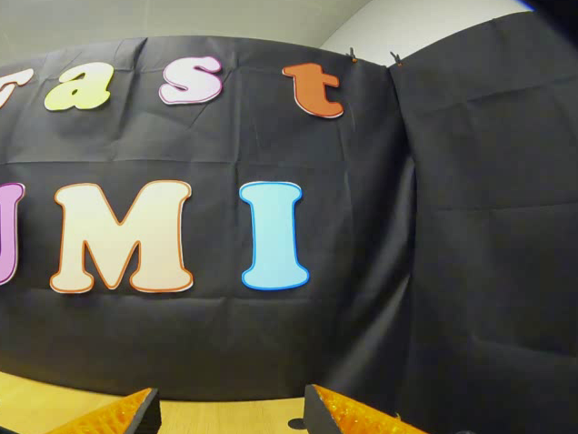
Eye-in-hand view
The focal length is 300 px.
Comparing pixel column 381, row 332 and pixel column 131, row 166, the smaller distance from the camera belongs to pixel column 131, row 166.
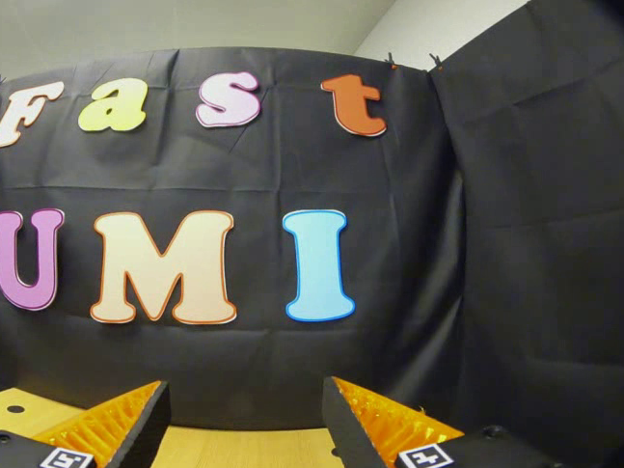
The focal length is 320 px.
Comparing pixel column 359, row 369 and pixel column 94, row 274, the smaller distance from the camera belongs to pixel column 94, row 274.
